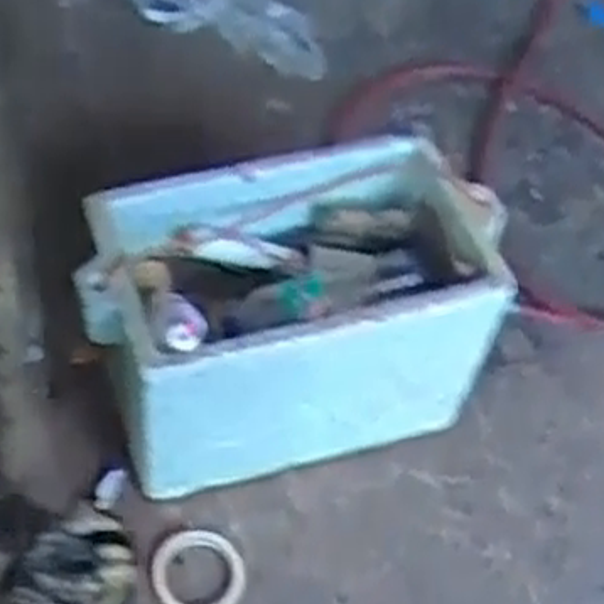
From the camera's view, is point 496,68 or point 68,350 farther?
point 496,68

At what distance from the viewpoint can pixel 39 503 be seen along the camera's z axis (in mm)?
1379

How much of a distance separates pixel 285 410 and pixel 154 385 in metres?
0.17

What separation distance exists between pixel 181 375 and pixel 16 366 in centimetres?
17.5

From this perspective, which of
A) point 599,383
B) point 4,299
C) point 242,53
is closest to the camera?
point 4,299

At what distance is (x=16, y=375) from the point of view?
4.045ft

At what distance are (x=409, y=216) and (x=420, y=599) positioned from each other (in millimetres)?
427

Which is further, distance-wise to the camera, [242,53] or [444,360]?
[242,53]

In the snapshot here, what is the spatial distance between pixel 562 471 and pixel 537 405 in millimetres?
83

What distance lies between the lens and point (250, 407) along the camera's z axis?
1.28 m

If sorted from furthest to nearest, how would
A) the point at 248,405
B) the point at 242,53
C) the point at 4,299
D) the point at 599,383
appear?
the point at 242,53 > the point at 599,383 > the point at 248,405 > the point at 4,299

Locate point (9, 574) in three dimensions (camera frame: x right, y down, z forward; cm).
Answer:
(-8.3, 7.7, 34.4)

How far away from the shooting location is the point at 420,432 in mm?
1448

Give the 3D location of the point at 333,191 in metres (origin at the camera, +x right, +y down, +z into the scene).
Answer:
(0.035, -0.124, 1.377)

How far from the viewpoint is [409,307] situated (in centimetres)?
124.4

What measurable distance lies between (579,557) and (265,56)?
2.693 ft

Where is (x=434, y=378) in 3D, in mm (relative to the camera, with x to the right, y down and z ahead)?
(145, 84, 1370)

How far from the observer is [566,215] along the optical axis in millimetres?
1676

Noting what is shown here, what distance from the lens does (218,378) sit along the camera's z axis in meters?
1.21

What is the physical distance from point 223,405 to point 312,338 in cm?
12.3

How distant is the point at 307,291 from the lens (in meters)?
1.26

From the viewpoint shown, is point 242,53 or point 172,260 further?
point 242,53

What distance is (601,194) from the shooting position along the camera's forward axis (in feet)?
5.58
